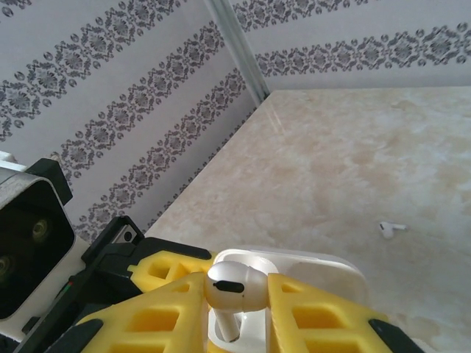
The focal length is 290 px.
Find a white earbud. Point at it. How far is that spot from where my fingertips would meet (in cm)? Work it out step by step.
Where the fingertips would meet: at (237, 288), depth: about 9.3 cm
White earbud: at (234, 285), depth: about 8.4 cm
Forward = object depth - fingertip depth = 8.4 - 9.3 = -0.9 cm
Right of the fingertips: about -0.1 cm
Down from the fingertips: about -0.5 cm
Total distance = sqrt(forward^2 + right^2 + down^2) = sqrt((-0.9)^2 + (-0.1)^2 + (-0.5)^2) = 1.0 cm
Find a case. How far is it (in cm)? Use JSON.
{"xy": [316, 267], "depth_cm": 10.4}
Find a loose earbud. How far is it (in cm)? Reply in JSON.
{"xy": [391, 229], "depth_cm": 38.4}
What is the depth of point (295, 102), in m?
0.725
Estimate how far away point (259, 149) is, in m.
0.661
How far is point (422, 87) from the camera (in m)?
0.548
